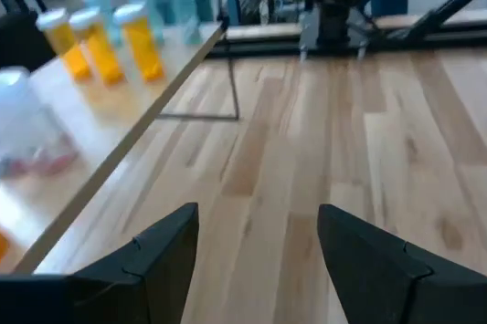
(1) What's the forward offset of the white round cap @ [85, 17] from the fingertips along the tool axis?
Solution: 192 mm
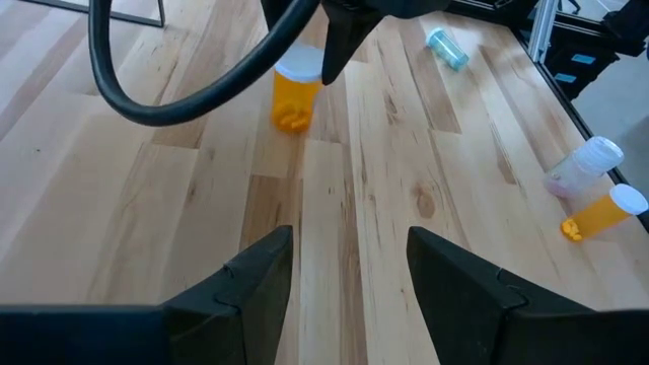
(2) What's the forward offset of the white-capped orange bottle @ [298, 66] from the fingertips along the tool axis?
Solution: 179 mm
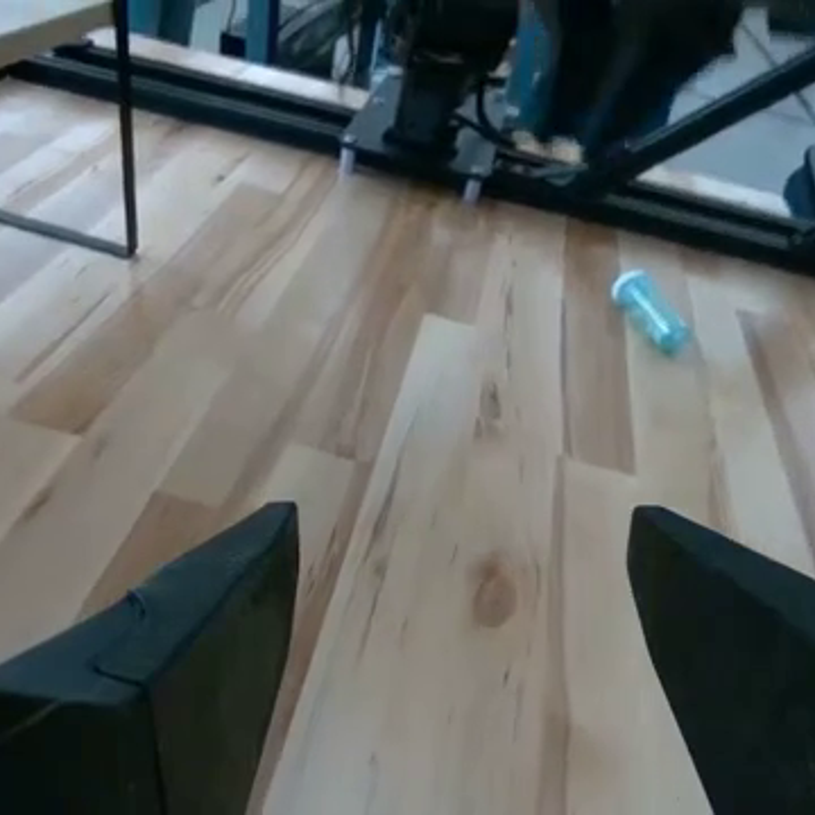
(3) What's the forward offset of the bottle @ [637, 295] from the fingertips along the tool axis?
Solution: 404 mm
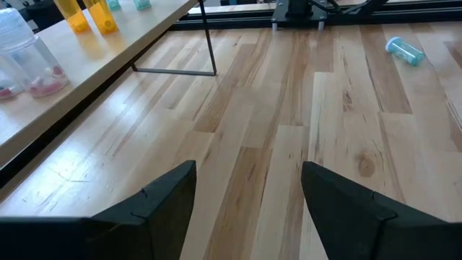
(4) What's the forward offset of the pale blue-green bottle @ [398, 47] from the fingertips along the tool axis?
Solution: 339 mm
